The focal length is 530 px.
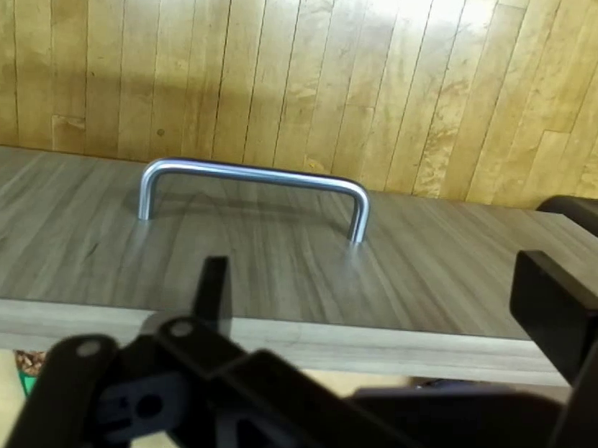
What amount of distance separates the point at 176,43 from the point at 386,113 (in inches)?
15.93

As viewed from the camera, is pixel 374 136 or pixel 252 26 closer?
pixel 252 26

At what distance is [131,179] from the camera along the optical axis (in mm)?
276

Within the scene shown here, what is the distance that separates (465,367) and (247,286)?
8.8 cm

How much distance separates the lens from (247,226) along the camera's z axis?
9.82 inches

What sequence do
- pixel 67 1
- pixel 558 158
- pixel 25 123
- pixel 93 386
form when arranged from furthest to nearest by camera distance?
pixel 558 158 > pixel 25 123 > pixel 67 1 > pixel 93 386

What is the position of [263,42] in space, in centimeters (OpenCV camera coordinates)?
(-6.4, -32.0, 91.5)

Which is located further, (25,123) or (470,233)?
(25,123)

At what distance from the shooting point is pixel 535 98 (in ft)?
3.397

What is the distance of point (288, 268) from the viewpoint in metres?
0.218

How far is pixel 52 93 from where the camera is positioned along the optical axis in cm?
89.7

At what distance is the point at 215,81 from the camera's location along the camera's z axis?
0.930 m

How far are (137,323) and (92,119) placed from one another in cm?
84.5

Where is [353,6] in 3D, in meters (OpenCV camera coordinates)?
(0.094, -0.379, 0.913)

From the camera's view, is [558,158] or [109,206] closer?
[109,206]

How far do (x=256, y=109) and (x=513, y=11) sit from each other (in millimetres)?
494

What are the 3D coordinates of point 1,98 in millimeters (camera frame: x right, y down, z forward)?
(-519, -218, 887)

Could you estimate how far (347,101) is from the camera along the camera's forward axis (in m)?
0.982

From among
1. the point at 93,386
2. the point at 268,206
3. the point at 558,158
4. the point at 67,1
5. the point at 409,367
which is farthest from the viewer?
the point at 558,158

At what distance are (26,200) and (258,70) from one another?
75.1 centimetres

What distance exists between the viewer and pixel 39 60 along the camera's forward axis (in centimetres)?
87.2

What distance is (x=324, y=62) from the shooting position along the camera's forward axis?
94.6cm
